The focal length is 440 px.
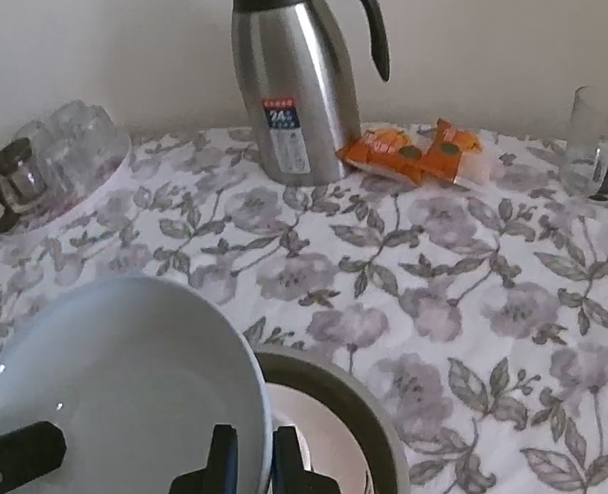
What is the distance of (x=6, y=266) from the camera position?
527mm

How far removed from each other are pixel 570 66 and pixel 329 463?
0.578 metres

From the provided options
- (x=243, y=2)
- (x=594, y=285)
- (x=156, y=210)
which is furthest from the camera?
(x=156, y=210)

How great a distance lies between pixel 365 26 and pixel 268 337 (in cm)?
42.7

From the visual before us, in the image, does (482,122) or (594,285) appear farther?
(482,122)

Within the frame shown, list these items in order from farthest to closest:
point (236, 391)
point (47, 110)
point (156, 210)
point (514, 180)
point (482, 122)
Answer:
point (47, 110), point (482, 122), point (156, 210), point (514, 180), point (236, 391)

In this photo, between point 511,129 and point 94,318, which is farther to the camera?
point 511,129

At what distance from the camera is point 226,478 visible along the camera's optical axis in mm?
86

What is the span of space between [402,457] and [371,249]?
0.219 metres

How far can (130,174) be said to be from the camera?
2.027ft

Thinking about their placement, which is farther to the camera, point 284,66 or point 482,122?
point 482,122

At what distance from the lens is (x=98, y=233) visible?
530 millimetres

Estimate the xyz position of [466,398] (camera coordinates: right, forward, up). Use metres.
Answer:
(0.128, 0.304, -0.110)

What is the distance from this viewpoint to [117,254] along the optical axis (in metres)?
0.490

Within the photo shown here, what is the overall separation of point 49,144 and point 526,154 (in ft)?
2.192

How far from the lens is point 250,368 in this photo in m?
0.114

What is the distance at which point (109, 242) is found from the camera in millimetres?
510

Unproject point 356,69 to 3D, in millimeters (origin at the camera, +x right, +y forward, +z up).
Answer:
(79, 577, 252)

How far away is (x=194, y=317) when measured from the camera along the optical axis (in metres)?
0.133

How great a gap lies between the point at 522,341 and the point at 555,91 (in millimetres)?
392

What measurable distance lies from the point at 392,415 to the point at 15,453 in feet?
0.863

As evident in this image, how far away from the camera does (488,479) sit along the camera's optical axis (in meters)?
0.257

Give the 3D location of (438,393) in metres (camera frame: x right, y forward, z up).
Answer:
(0.106, 0.312, -0.108)
